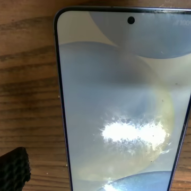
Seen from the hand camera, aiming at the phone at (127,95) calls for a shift up.
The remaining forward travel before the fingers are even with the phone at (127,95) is 1.4 centimetres.
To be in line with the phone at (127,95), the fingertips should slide 0.9 centimetres to the right.
